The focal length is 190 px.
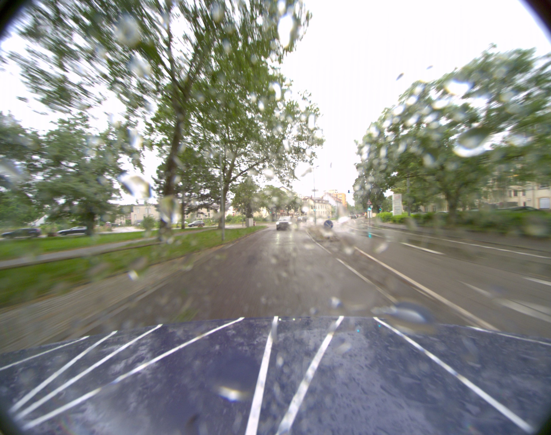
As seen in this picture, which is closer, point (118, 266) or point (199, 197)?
point (118, 266)

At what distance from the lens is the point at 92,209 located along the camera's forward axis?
83.8 feet

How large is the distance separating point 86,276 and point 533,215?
20683 millimetres

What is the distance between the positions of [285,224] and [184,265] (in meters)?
16.9

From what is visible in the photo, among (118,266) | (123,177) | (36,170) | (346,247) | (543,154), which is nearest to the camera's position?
(118,266)

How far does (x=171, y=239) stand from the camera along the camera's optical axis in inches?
438

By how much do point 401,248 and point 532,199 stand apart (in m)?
54.1

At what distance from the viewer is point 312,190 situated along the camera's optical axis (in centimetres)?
2837

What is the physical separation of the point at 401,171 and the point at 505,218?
23.2ft

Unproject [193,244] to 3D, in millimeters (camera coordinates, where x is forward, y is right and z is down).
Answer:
(11310, -4877, 1433)

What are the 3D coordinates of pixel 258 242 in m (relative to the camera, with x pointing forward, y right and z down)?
(12.72, -1.19, 1.49)

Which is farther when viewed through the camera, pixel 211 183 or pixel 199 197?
pixel 199 197

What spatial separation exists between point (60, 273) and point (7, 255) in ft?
22.5

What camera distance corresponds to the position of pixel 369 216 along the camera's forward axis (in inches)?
2439

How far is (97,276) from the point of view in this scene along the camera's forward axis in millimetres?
5423

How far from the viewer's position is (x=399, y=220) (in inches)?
987

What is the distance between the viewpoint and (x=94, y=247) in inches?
444

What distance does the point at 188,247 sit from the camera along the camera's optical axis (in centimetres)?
1012

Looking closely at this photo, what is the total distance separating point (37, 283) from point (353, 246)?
37.6 feet

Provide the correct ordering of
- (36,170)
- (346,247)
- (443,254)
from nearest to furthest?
(443,254) → (346,247) → (36,170)

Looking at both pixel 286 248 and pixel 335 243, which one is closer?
pixel 286 248

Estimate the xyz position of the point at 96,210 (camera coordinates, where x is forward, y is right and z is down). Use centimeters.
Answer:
(2380, -2221, -112)

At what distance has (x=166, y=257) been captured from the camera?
7.52 meters
